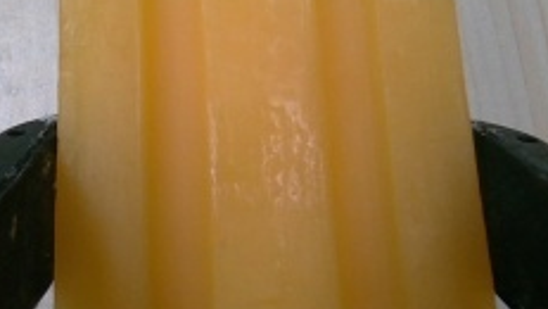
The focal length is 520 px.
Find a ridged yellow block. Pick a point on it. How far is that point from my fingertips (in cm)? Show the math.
Where the fingertips would meet: at (251, 136), depth ≈ 11.2 cm
Ridged yellow block: at (276, 267), depth ≈ 7.3 cm
Forward = object depth - fingertip depth = 7.3 - 11.2 = -3.9 cm
Right of the fingertips ≈ 0.0 cm
Down from the fingertips ≈ 1.6 cm
Straight-line distance = √(forward² + right² + down²) = √((-3.9)² + 0.0² + 1.6²) = 4.2 cm
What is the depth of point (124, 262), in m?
0.075
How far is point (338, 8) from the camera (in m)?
0.083
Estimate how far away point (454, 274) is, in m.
0.074
